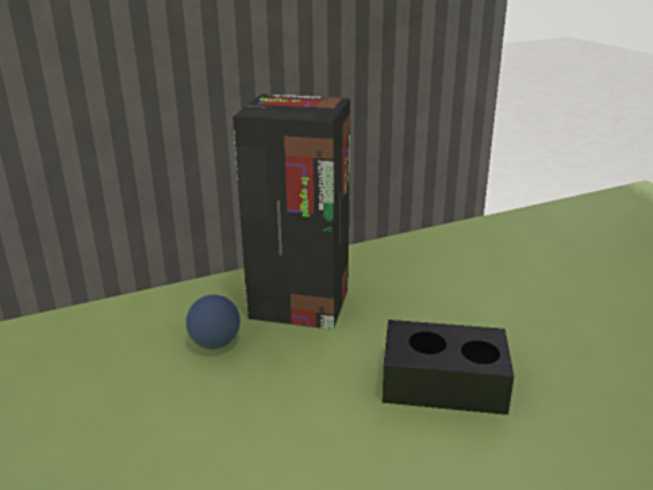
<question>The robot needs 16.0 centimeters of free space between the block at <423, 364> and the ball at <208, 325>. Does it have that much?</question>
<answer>no</answer>
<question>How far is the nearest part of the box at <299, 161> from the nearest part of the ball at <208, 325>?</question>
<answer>about 1.8 centimeters</answer>
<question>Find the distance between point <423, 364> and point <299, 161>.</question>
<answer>about 15.8 centimeters</answer>
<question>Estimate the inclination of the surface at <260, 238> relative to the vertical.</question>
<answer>about 0 degrees</answer>
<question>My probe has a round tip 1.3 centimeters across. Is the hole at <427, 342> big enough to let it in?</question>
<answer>yes</answer>
